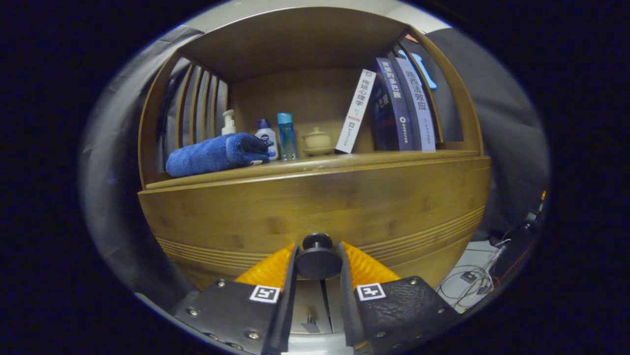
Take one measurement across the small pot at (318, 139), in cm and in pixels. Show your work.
Real size: about 6.5 cm
Opposite edges: (304, 139), (330, 136)
Size in pixels = sqrt((330 - 304)^2 + (139 - 136)^2) = 26 px
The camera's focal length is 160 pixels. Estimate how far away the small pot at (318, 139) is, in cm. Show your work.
Depth = focal length * real size / size in pixels = 160 * 6.5 / 26 = 40.0 cm
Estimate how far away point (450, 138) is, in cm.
55.9
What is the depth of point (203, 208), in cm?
13.5
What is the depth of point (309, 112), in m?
0.455
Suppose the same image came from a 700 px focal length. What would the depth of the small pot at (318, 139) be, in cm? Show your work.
Depth = focal length * real size / size in pixels = 700 * 6.5 / 26 = 175.0 cm
